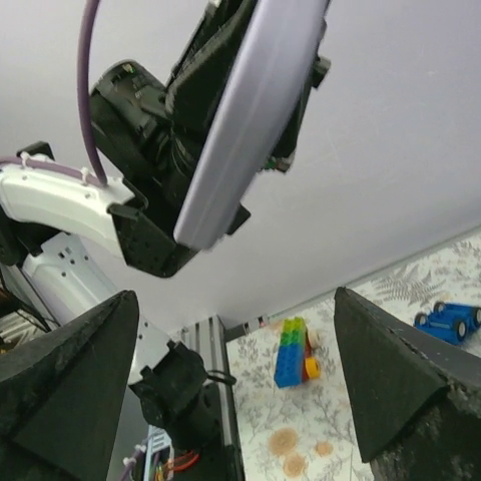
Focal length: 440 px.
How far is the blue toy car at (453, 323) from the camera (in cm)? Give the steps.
Actual span ~ 8.0 cm
Edges: (414, 319), (479, 327)
Span in pixels = sqrt((479 - 414)**2 + (327 - 319)**2) = 65 px
Depth = focal length * actual span / span in pixels = 440 * 8.0 / 65 = 54.2 cm
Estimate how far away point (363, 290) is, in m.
0.75
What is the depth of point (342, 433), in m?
0.51
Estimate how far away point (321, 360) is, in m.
0.64
